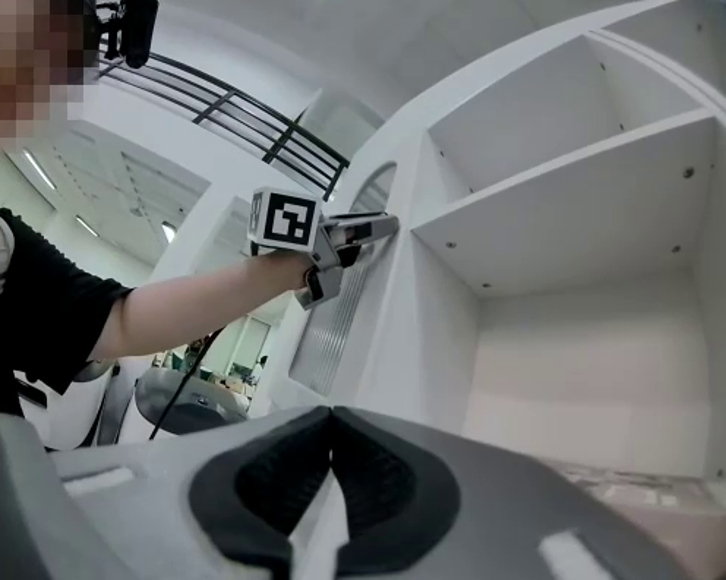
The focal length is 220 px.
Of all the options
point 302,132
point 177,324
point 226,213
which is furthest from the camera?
point 302,132

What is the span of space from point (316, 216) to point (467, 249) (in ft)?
0.790

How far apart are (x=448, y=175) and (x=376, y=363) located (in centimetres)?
45.8

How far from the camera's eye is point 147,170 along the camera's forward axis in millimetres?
1667

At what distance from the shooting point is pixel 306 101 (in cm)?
269.5

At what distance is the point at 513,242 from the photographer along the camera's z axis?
294 mm

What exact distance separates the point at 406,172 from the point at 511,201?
23.3cm

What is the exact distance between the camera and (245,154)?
161.7 centimetres

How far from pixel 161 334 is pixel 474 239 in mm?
459

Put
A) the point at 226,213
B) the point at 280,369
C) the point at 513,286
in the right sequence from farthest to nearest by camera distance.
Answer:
the point at 226,213 > the point at 280,369 > the point at 513,286

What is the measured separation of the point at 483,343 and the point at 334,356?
0.295 m

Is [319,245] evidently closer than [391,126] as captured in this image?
Yes

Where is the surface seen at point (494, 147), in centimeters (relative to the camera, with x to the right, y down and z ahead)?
(31.7, -33.4, 44.4)

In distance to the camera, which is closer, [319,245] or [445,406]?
[319,245]

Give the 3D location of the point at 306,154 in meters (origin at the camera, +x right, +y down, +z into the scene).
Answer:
(-0.636, -1.638, 2.362)

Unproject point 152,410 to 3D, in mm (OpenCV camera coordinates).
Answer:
(-731, 434, 510)

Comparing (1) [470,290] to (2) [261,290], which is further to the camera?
(1) [470,290]

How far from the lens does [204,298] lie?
0.234 metres

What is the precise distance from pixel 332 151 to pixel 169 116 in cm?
181.6

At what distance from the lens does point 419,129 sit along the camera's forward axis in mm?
474

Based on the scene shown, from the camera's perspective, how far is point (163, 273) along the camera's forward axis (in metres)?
1.151

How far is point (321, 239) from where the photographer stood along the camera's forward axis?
25.5cm

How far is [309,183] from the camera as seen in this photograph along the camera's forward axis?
227.0 centimetres
